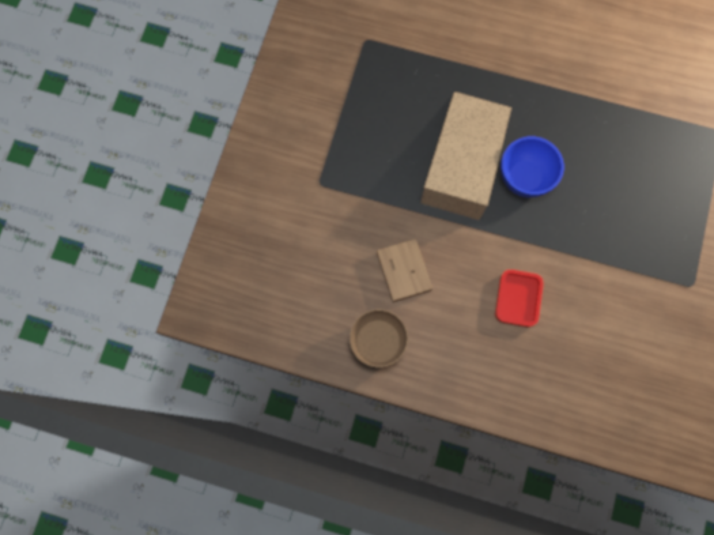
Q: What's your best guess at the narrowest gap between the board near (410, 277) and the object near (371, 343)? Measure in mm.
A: 23 mm
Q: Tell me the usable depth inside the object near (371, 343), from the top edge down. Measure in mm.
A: 33 mm
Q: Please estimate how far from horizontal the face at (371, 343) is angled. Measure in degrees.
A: 0°
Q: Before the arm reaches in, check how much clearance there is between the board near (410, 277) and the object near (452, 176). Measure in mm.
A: 62 mm
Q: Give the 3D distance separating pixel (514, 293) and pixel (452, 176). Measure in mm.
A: 195 mm
